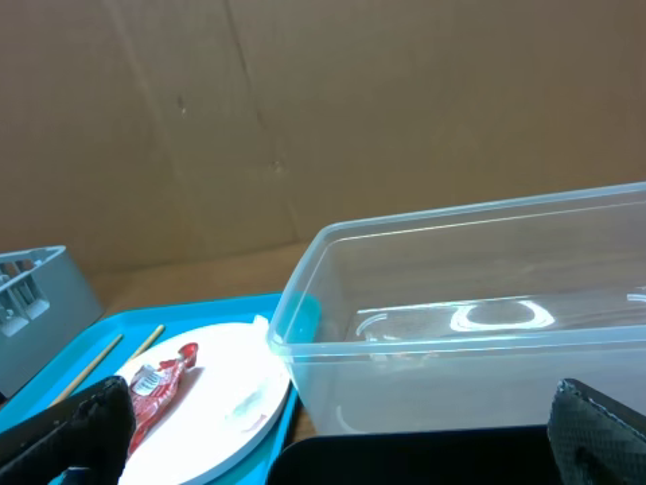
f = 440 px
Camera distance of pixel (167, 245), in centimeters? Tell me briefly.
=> 69.1 centimetres, roughly.
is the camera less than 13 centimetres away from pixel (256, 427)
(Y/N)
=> N
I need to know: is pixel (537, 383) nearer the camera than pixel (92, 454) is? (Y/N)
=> N
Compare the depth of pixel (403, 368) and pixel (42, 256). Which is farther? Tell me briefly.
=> Farther: pixel (42, 256)
